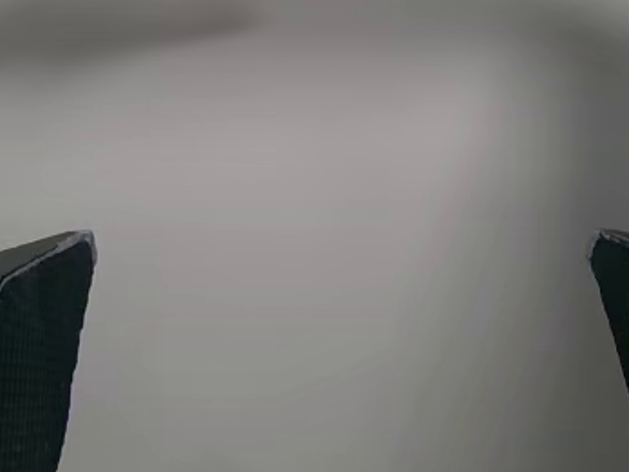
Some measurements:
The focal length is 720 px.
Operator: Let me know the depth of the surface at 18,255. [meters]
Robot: 0.083 m.
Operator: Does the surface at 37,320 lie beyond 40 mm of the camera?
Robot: Yep.
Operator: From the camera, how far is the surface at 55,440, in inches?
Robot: 3.3 in.
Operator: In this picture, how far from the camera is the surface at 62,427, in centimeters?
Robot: 8.6 cm.
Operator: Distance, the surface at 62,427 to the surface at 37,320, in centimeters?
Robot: 1.6 cm.
